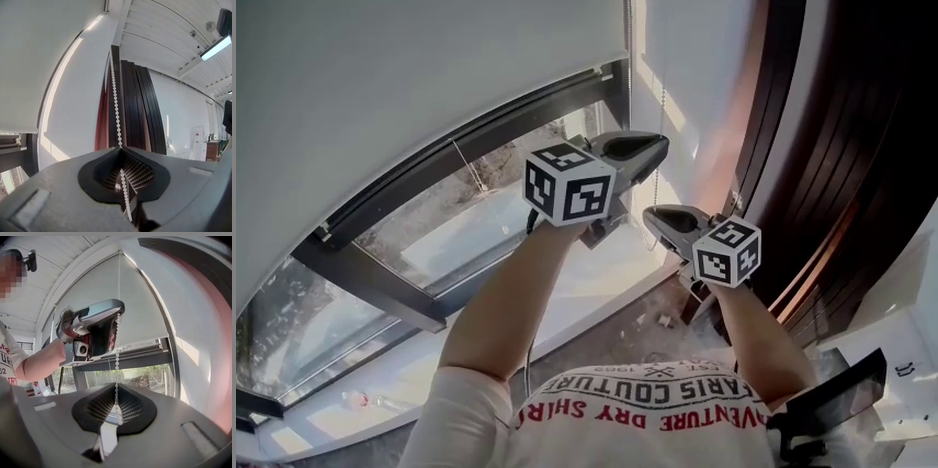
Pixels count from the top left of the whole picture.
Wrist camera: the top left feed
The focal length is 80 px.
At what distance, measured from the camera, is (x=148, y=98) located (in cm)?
51.0

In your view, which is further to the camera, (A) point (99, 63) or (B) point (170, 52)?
(B) point (170, 52)

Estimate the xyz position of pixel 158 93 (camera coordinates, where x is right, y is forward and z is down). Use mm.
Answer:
(980, 1566, -518)

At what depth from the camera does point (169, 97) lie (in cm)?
160.2

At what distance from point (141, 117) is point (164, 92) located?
5.397 ft

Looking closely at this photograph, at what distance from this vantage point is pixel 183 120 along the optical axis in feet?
5.131

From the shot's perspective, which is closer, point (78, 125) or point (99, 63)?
point (78, 125)

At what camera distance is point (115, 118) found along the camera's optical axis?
0.339m

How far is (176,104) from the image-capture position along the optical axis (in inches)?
63.41

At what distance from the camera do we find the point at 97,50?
346 millimetres

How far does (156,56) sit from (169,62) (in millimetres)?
394

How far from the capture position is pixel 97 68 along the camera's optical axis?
0.330m

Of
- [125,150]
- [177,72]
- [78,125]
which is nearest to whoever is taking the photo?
[125,150]

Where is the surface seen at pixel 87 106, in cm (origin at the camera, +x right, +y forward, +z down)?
(-11.5, 29.2, -3.8)

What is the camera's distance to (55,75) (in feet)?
0.931

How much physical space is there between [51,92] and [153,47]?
6.149 feet

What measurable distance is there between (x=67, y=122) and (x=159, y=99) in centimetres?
178.7
